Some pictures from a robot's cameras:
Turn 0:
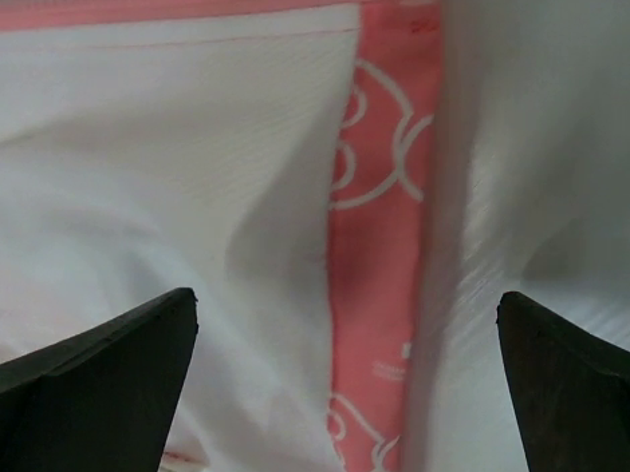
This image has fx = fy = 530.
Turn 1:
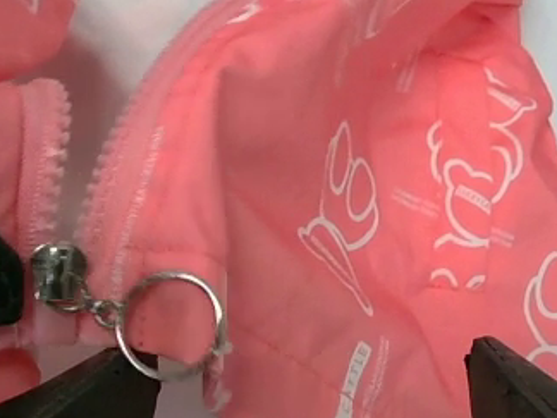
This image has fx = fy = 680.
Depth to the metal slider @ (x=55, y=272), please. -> roughly 13.2 cm
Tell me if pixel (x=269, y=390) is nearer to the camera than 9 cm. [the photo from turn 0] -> nope
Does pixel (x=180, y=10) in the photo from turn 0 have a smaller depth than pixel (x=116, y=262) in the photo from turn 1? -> nope
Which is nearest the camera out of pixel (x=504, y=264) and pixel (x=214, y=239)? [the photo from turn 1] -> pixel (x=214, y=239)
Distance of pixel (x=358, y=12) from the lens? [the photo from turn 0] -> roughly 13.9 cm
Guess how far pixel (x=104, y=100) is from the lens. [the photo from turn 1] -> roughly 28.7 cm
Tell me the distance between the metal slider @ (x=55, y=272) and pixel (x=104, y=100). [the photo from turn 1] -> roughly 16.7 cm
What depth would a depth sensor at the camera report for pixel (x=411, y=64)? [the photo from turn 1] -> roughly 27.8 cm
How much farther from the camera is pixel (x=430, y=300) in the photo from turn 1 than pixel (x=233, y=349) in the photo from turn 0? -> 4.4 cm
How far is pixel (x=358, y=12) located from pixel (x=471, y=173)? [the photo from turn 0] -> roughly 5.3 cm
